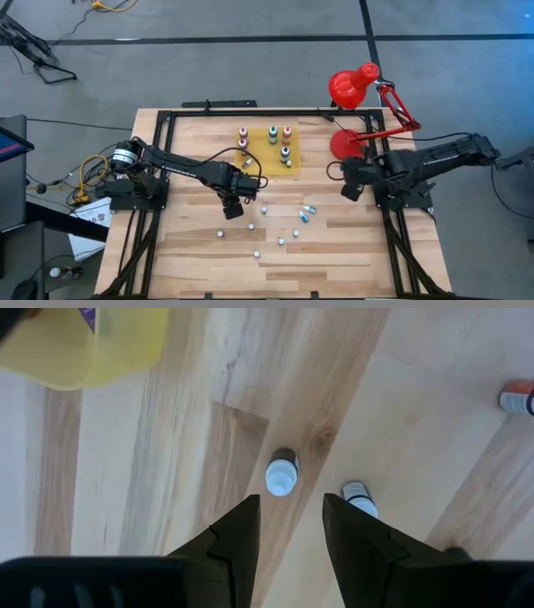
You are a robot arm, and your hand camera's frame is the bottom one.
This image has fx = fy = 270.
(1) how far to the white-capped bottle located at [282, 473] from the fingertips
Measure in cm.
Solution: 4.6 centimetres in a straight line.
